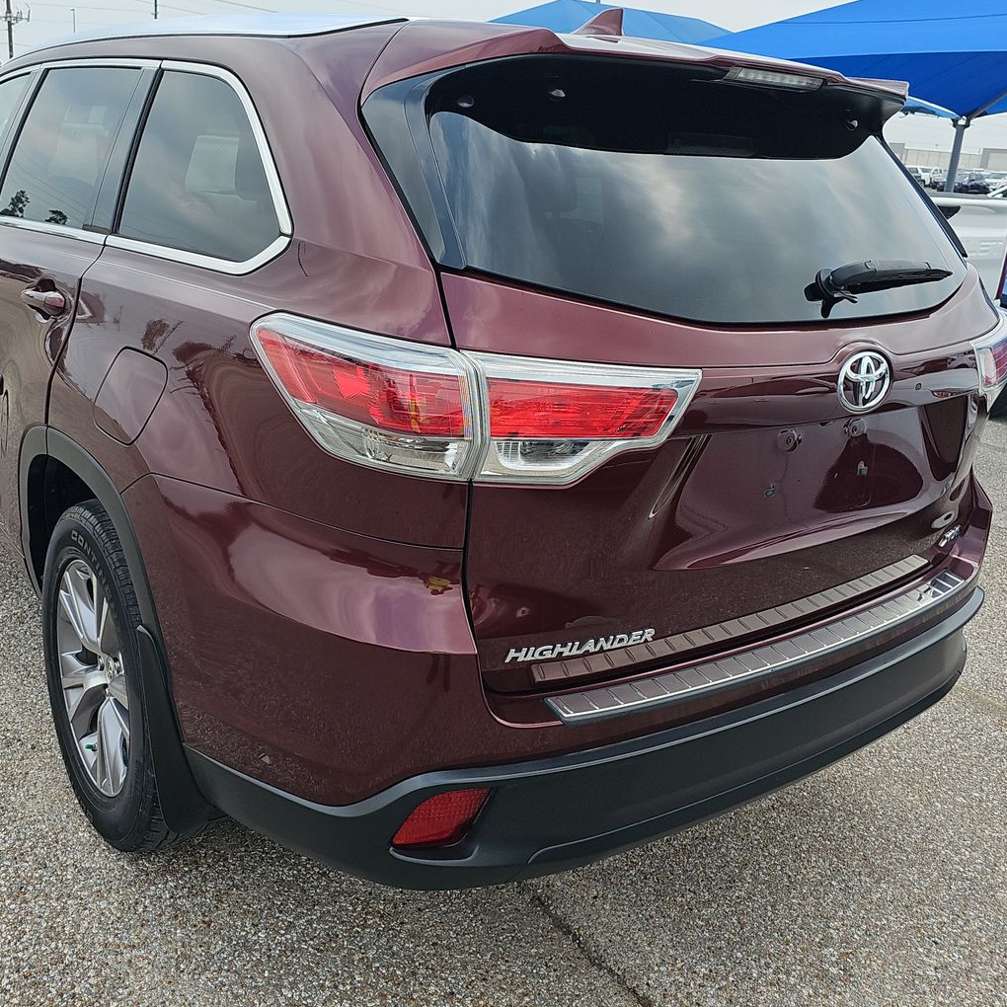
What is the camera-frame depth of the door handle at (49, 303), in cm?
224.2
